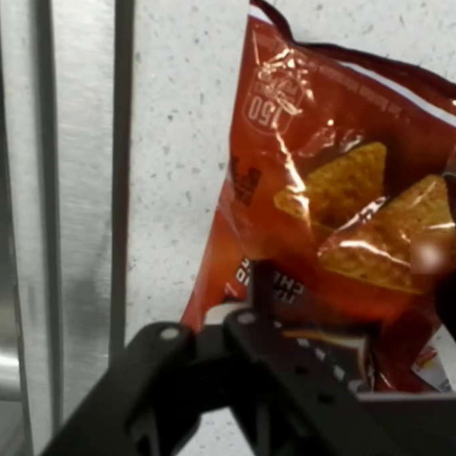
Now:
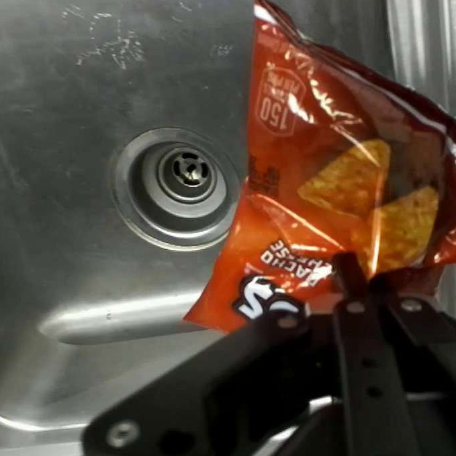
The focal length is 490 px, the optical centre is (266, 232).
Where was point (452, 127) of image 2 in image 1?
moved
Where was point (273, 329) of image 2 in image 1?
on the gripper
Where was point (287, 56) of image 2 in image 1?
moved
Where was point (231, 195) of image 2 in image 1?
out of view
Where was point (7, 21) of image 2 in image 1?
out of view
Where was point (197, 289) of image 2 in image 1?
out of view
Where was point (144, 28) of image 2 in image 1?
out of view
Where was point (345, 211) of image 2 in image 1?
moved
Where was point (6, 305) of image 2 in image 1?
out of view
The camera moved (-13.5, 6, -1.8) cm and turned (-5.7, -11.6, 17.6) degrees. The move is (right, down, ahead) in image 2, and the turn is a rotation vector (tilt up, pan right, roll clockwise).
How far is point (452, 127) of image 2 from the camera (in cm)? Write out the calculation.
Same point in image 1: it moved, so can't triangulate
Depth ~ 14.2 cm
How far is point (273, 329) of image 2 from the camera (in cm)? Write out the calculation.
Same point in image 1: it moves with the camera, so can't triangulate
Depth ~ 11.5 cm
